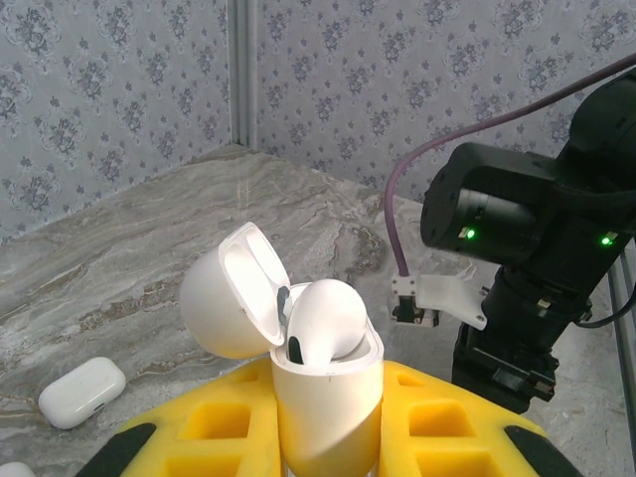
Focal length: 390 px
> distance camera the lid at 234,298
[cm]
7 centimeters
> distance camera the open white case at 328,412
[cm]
6 centimeters
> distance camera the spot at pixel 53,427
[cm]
31 centimeters
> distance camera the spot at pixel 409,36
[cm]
65 centimeters
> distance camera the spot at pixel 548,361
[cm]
27 centimeters
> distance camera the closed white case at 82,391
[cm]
32 centimeters
